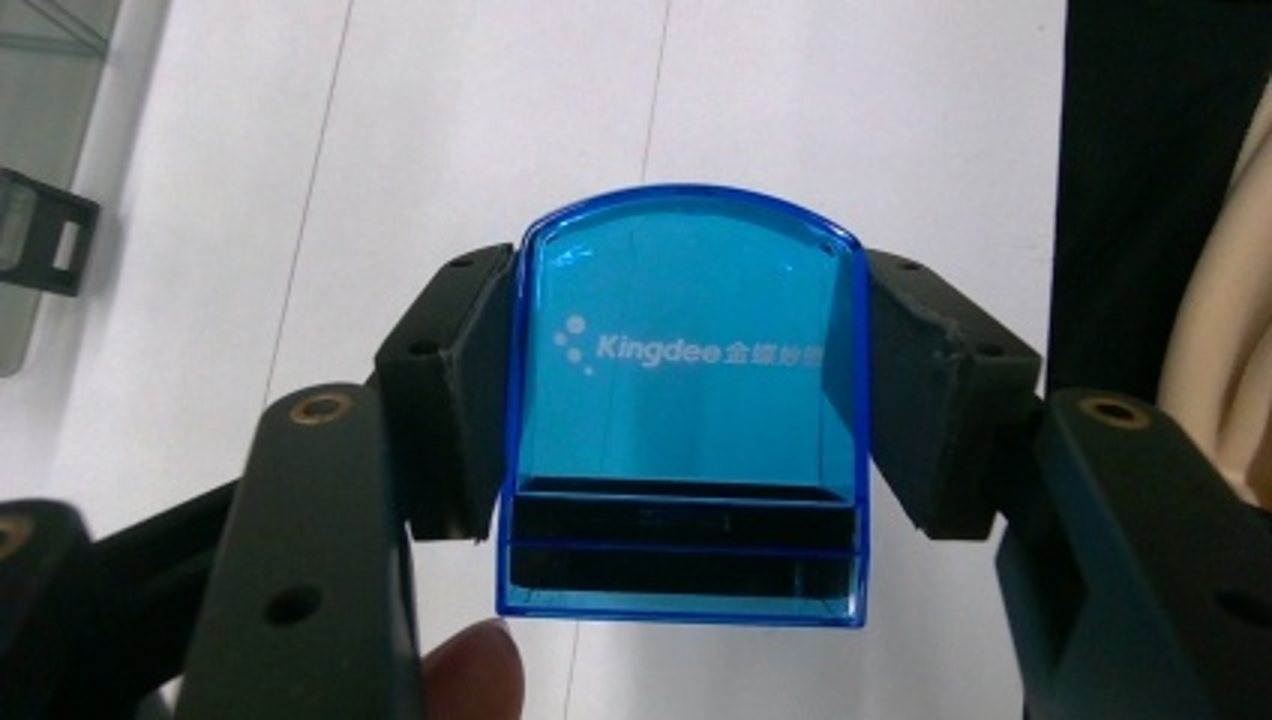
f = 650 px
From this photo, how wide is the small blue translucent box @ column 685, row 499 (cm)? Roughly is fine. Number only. 5
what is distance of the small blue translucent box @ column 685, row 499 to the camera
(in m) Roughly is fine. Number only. 0.08
